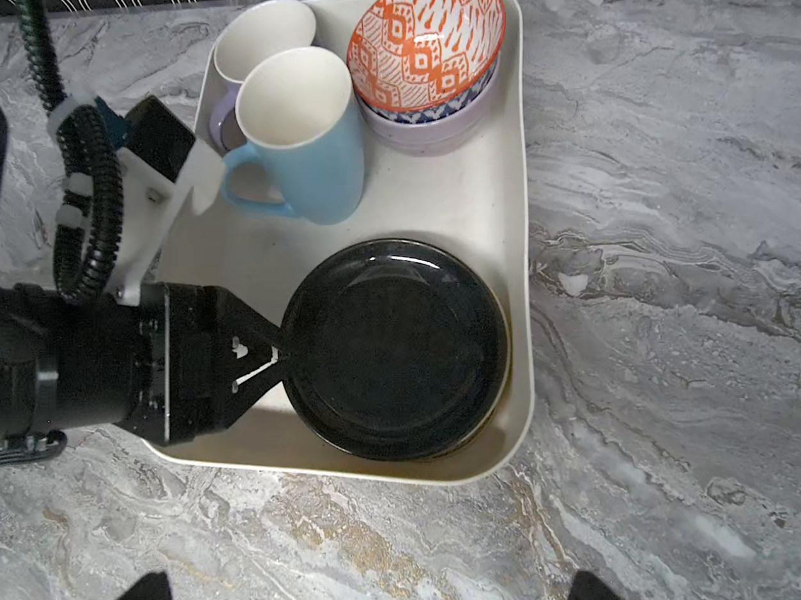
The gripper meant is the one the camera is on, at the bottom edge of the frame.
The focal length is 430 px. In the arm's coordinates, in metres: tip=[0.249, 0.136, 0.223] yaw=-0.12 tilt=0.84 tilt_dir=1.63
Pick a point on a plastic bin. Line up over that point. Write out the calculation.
Plastic bin: at (439, 200)
Spot straight below the gripper: (423, 546)
Error right in the image ≈ 0.026 m
Error up in the image ≈ 0.258 m
Image right, in the arm's axes = (cos(yaw), sin(yaw)) = (cos(-0.12), sin(-0.12)) = (0.993, -0.120)
Image up, in the arm's axes = (-sin(yaw), cos(yaw)) = (0.120, 0.993)
Move = error right × image right + error up × image up = 0.026 × (0.993, -0.120) + 0.258 × (0.120, 0.993) = (0.057, 0.253) m
Target = tip + move = (0.249, 0.136) + (0.057, 0.253) = (0.306, 0.389) m
Distance to move = √(0.057² + 0.253²) = 0.259 m
Lined up before moving (within 0.02 m)? 0.259 ≥ 0.02, so no
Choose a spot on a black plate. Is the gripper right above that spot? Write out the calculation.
Black plate: at (396, 348)
Spot straight below the gripper: (423, 546)
Error right in the image ≈ -0.012 m
Error up in the image ≈ 0.120 m
Image right, in the arm's axes = (cos(yaw), sin(yaw)) = (cos(-0.12), sin(-0.12)) = (0.993, -0.120)
Image up, in the arm's axes = (-sin(yaw), cos(yaw)) = (0.120, 0.993)
Move = error right × image right + error up × image up = -0.012 × (0.993, -0.120) + 0.120 × (0.120, 0.993) = (0.002, 0.121) m
Target = tip + move = (0.249, 0.136) + (0.002, 0.121) = (0.251, 0.257) m
Distance to move = √(0.002² + 0.121²) = 0.121 m
Lined up (within 0.02 m)? 0.121 ≥ 0.02, so no
